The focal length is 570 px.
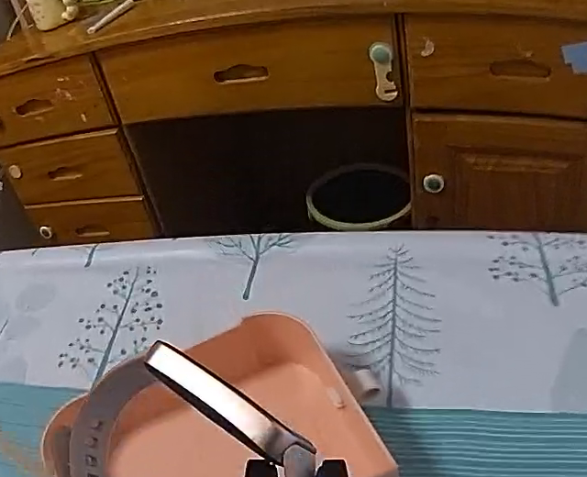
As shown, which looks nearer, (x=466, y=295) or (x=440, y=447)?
(x=440, y=447)

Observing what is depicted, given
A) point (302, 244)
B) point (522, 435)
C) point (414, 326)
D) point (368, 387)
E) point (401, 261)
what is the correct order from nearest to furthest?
point (522, 435) < point (368, 387) < point (414, 326) < point (401, 261) < point (302, 244)

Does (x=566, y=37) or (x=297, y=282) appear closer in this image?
(x=297, y=282)

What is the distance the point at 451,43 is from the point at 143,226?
68.9 centimetres

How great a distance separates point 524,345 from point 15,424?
14.96 inches

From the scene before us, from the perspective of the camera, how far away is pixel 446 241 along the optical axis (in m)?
0.445

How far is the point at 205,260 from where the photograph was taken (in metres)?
0.476

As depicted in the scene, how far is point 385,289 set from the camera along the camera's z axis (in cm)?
41.5

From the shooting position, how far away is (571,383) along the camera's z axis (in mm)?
325

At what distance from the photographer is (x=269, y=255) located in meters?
0.468

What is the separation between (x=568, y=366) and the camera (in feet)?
1.101

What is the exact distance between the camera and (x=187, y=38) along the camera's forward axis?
83.6cm

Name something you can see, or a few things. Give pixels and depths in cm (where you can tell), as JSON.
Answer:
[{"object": "wooden desk", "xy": [303, 69], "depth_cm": 83.7}, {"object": "bin", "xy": [359, 198], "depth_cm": 122.8}, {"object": "grey wristband watch", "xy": [84, 468], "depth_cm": 12.8}, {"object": "cloth-covered table", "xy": [541, 465], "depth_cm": 28.8}, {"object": "peach jewelry tray", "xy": [228, 474]}]

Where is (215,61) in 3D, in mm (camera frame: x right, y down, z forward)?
(-121, -283, 857)

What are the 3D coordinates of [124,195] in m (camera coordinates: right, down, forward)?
(-0.331, -0.091, 1.077)

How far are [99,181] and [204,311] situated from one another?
73.1 centimetres

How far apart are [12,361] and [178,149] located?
0.755m

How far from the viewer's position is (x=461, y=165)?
2.880 ft
